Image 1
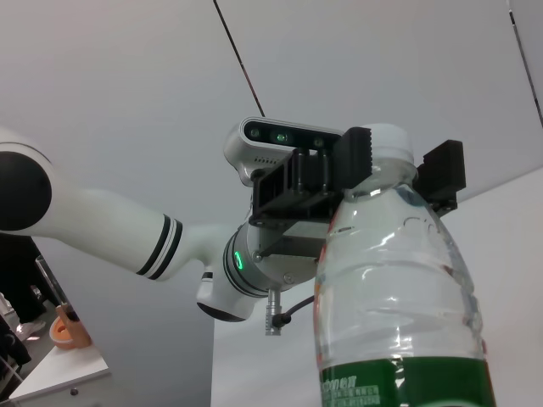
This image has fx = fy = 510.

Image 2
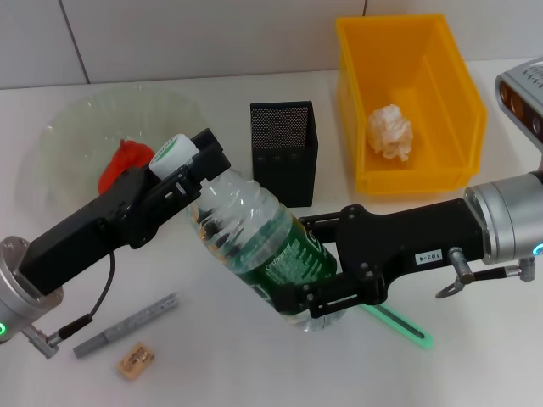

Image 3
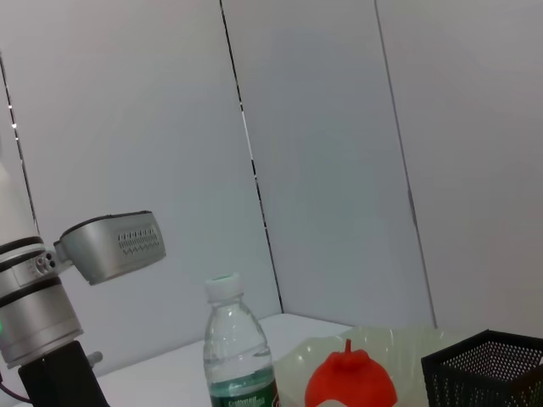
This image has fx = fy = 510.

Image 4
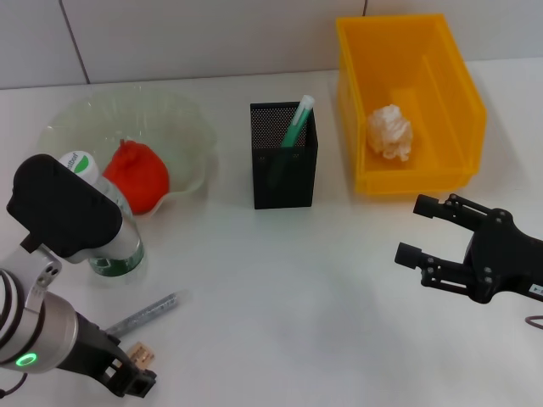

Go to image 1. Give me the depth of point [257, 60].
approx. 764 mm
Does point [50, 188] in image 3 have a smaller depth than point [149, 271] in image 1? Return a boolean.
false
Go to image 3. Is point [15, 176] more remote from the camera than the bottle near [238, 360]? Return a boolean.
true
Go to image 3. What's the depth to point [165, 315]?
approx. 914 mm
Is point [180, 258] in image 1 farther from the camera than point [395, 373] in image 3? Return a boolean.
false
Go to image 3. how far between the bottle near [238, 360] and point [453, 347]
approx. 173 mm
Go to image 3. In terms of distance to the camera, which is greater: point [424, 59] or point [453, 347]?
point [424, 59]
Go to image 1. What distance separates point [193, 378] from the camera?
approx. 871 mm
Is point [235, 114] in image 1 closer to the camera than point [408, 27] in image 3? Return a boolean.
false
